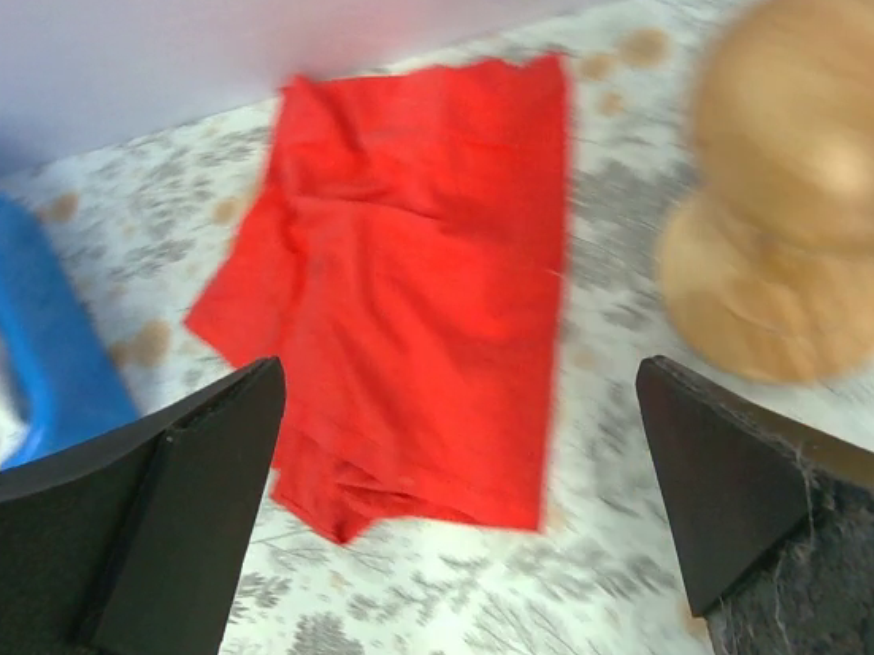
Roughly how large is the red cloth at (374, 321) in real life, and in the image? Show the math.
Physical size: about 37.7 cm
Opposite edges: (368, 523), (382, 78)
Size in pixels = sqrt((382 - 368)^2 + (523 - 78)^2) = 445 px
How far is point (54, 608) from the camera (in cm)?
6.8
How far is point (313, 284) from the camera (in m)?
0.50
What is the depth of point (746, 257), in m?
0.40
